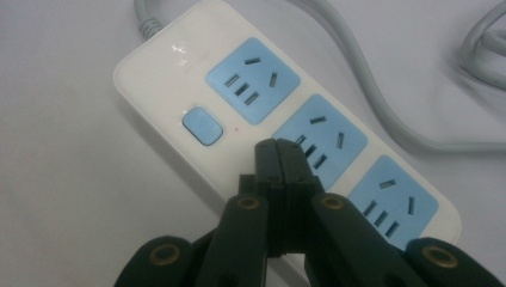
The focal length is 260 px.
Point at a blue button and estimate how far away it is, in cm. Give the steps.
Location: (205, 129)
Edges: (188, 112), (216, 140)
Size in pixels = sqrt((216 - 188)^2 + (140 - 112)^2) = 40 px
Real size ≈ 1.8 cm
Depth = focal length * real size / size in pixels = 260 * 1.8 / 40 = 11.7 cm
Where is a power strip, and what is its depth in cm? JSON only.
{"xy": [213, 85], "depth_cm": 12.0}
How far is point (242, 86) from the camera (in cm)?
12.1
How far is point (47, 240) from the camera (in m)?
0.123
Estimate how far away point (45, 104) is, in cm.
13.9
